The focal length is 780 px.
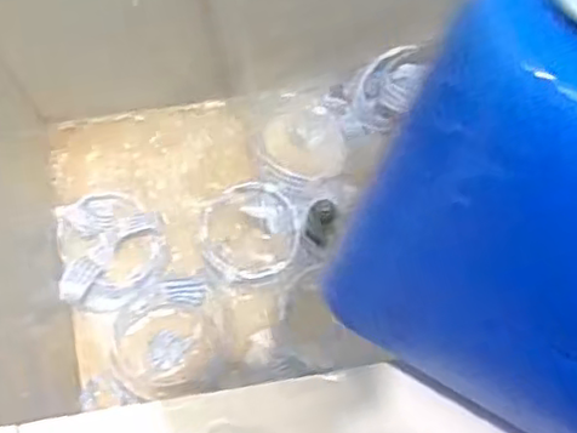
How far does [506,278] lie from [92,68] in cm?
72.9

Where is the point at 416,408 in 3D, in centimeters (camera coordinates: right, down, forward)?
(7.8, 11.9, 48.5)

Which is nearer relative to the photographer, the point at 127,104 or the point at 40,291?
the point at 40,291

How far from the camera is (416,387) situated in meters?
0.48

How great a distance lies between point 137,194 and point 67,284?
141mm

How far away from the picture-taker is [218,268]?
35.58 inches

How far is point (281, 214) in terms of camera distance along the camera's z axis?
36.09 inches

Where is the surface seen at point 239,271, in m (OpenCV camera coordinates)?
(-0.058, 0.064, 0.904)

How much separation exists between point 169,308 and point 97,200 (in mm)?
152

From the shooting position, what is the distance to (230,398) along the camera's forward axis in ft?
1.58

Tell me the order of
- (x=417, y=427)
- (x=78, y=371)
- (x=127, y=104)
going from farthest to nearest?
(x=127, y=104)
(x=78, y=371)
(x=417, y=427)

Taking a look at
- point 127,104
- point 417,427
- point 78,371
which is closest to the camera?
point 417,427

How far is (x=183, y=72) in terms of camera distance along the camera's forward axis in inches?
38.57

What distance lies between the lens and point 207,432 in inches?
18.43

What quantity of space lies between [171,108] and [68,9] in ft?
0.55

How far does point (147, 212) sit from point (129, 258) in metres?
0.06

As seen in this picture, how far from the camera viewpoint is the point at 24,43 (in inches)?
36.55

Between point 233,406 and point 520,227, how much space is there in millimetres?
229

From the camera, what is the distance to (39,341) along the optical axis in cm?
85.2

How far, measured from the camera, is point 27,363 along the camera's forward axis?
84.6 cm

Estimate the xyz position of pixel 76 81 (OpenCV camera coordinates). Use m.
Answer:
(-0.262, -0.165, 0.963)

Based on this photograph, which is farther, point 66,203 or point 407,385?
point 66,203
